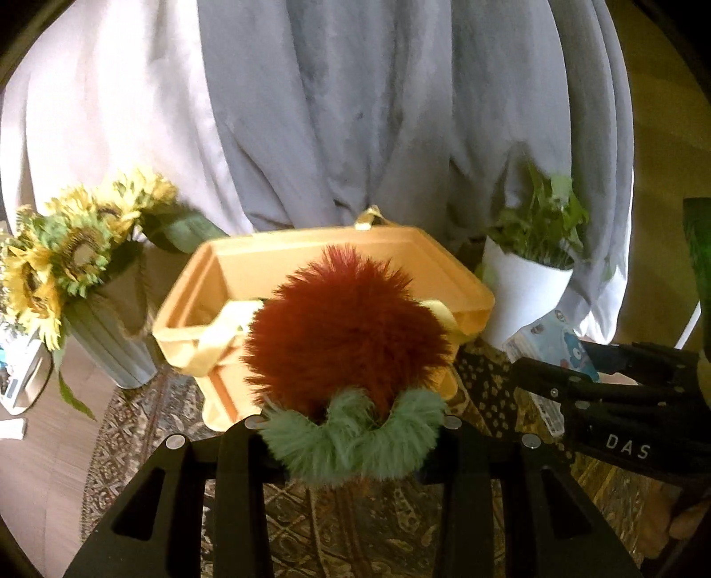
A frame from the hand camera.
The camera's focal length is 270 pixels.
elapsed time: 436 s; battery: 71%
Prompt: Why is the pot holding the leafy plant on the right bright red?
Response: The pot on the right is actually white, not red.

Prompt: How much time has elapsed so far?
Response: 436 seconds

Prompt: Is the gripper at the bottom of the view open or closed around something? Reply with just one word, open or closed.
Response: Closed

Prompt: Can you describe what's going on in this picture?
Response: A black gripper is holding a fluffy reddish-brown and green item in front of an open orange box on a patterned cloth. Sunflowers stand on the left and a leafy plant in a white pot on the right, with grey and white curtains behind. Another black gripper at the right edge holds a small light-blue patterned packet.

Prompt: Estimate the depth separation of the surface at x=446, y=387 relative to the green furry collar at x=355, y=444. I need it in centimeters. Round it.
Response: Looks like 22cm.

